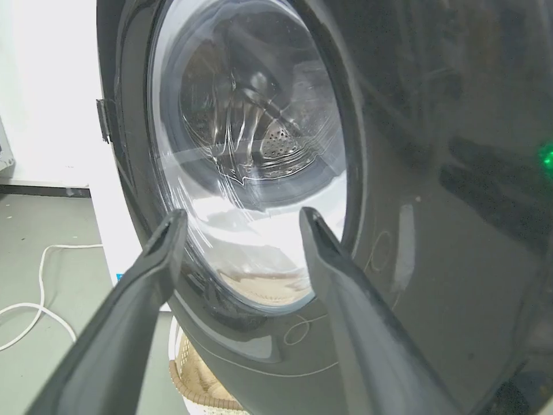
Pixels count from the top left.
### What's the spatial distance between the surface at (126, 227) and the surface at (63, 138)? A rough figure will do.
Roughly 736mm.

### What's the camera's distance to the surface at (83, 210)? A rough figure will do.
The camera is 1001mm from the surface at (83, 210).

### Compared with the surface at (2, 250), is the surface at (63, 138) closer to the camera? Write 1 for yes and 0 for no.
0

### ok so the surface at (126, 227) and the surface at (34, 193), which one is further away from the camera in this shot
That's the surface at (34, 193).

